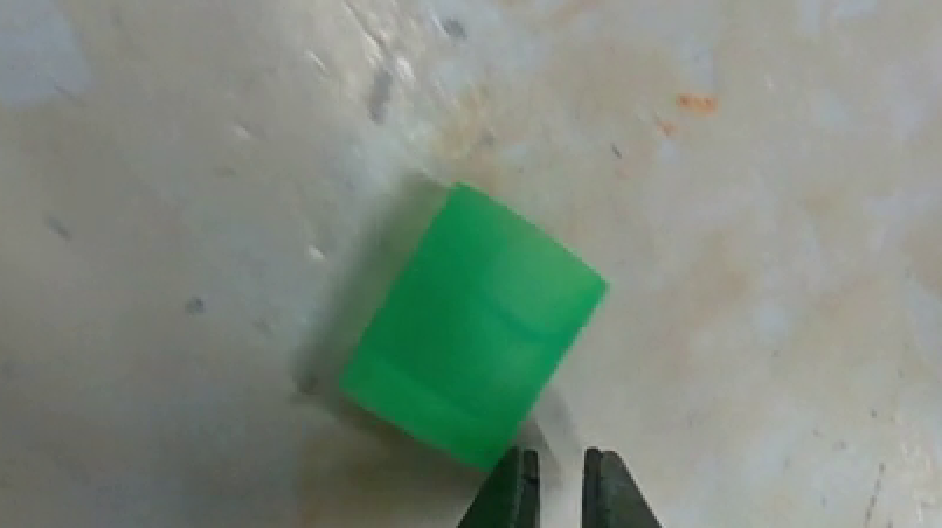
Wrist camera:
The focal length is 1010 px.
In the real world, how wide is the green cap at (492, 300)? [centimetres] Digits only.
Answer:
2.5
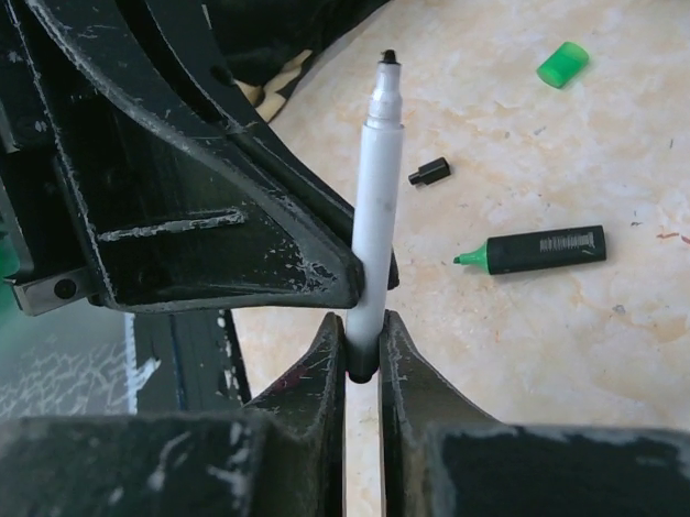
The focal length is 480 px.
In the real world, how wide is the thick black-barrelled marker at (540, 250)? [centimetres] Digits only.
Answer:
2.5
